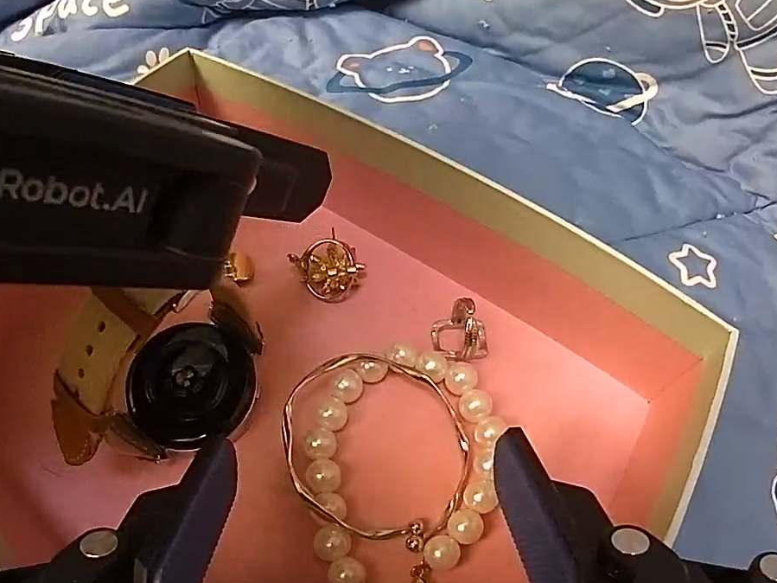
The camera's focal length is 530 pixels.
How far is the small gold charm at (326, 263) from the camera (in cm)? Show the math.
Physical size ≈ 2.1 cm
Edges: (314, 243), (347, 295)
Size in the image = √((347 − 314)² + (295 − 243)²) = 62 px
Depth = focal length × physical size / size in the image = 530 × 2.1 / 62 = 18.0 cm
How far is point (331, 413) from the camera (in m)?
0.148
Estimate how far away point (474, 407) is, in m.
0.149
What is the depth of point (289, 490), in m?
0.139
